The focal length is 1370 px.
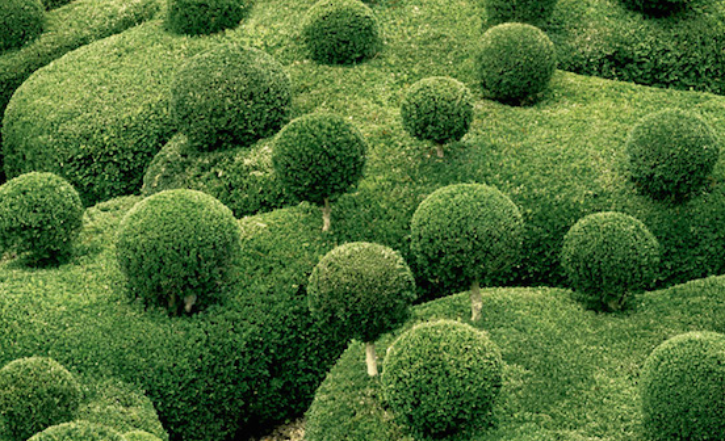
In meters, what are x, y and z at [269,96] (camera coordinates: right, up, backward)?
(-1.52, 2.04, -22.39)

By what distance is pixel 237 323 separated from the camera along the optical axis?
1957 centimetres

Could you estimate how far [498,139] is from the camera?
22.2 m

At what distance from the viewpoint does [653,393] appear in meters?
16.5

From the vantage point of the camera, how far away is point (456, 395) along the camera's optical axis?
16686 millimetres

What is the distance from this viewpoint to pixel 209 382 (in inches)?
756

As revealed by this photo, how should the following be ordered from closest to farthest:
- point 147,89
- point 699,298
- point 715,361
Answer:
point 715,361, point 699,298, point 147,89

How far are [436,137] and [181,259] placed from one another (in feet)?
15.9

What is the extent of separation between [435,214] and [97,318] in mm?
5033

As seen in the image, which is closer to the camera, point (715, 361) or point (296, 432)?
point (715, 361)

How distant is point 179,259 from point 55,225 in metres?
2.27

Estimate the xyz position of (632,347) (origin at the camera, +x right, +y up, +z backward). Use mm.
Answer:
(3626, -1701, -18608)

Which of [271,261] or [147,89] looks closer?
[271,261]

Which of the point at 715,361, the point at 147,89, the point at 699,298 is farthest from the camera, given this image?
the point at 147,89

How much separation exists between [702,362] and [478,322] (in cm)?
362

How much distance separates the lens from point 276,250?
20.5 m

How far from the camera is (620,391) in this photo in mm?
17783

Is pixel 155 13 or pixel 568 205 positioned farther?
pixel 155 13

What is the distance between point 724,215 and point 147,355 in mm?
8986

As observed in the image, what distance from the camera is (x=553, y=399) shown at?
58.1 ft

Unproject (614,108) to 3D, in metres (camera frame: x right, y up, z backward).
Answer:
(4.20, 1.88, -23.01)

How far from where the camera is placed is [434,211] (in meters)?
18.5

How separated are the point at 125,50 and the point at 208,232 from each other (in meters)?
7.80
